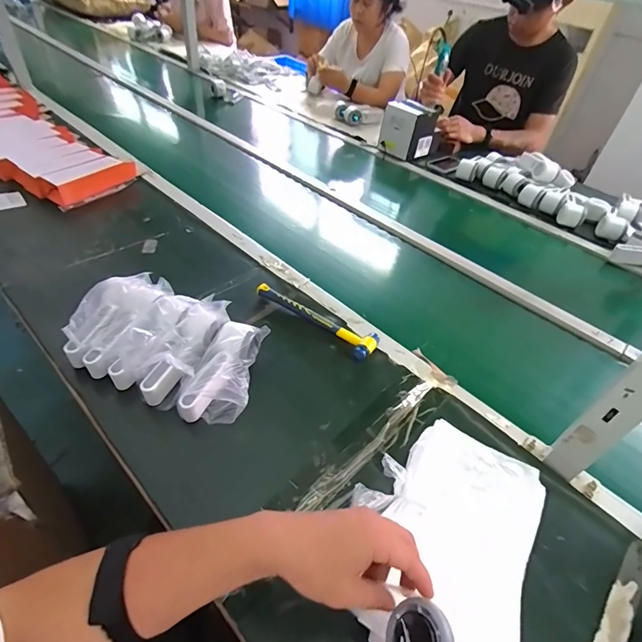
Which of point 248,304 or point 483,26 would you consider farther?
point 483,26

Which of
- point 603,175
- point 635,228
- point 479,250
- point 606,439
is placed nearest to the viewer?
point 606,439

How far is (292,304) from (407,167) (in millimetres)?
837

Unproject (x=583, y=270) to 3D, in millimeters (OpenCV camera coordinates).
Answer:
(688, -133, 1039)

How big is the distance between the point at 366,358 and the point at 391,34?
164.6cm

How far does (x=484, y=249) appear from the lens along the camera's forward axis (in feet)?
5.818

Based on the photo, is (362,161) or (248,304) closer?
(248,304)

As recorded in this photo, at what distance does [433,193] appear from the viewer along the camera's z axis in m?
1.527

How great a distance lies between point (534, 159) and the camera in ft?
3.866

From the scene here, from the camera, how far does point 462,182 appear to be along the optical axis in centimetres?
123.2

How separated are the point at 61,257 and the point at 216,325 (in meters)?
0.442

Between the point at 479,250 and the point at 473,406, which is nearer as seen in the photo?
the point at 473,406

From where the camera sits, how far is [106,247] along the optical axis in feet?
2.782

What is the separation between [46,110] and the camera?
1292 millimetres

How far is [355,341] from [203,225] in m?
0.462

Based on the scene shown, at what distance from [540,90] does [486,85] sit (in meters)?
0.189

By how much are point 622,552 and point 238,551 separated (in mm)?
464

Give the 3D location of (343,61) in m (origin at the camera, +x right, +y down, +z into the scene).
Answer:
(0.103, -1.182, 1.806)

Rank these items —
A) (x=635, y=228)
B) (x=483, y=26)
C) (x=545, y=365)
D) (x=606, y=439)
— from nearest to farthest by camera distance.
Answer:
(x=606, y=439) < (x=545, y=365) < (x=635, y=228) < (x=483, y=26)

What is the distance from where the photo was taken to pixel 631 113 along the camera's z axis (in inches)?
73.78

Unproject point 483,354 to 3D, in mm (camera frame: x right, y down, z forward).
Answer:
(289, 59, 707)

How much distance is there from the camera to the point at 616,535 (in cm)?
48.9

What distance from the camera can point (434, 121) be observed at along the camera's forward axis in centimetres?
129.2
